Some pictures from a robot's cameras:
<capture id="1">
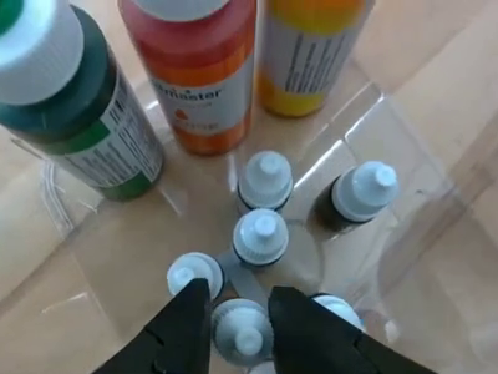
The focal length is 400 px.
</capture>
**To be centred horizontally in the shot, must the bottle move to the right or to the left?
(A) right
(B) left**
(A) right

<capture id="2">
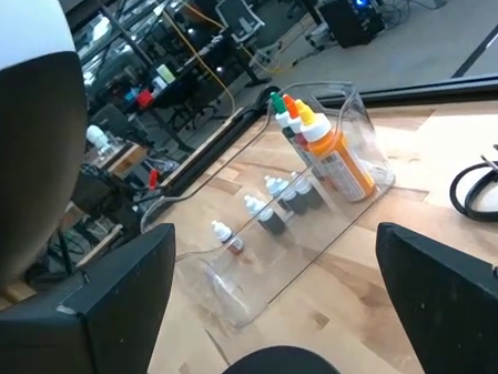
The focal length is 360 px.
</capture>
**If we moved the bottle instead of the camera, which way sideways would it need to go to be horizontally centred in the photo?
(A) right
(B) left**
(B) left

